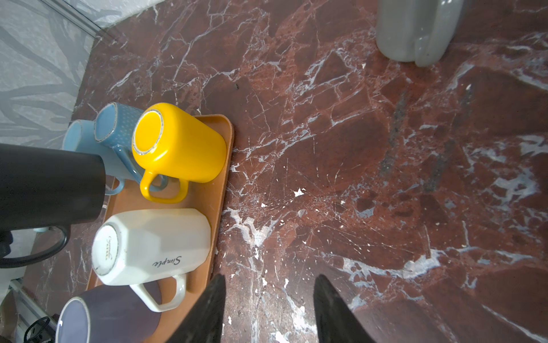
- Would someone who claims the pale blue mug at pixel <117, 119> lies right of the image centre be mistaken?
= yes
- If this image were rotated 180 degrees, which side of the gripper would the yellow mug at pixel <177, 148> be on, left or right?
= right
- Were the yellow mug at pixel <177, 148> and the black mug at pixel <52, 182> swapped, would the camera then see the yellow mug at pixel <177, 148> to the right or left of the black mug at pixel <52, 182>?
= left
